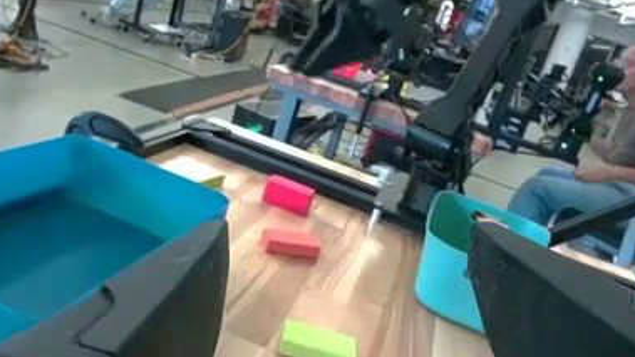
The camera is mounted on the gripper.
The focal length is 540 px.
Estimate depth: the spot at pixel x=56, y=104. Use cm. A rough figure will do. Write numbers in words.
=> three hundred forty-two centimetres
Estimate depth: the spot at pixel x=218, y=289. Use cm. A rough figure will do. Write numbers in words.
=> ten centimetres
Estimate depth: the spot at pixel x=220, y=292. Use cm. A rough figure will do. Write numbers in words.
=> ten centimetres
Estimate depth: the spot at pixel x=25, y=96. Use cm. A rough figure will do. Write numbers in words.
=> three hundred thirty-nine centimetres
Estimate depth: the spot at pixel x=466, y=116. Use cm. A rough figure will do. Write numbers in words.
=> seventy centimetres
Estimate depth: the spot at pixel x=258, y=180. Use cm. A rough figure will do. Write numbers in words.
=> seventy-seven centimetres
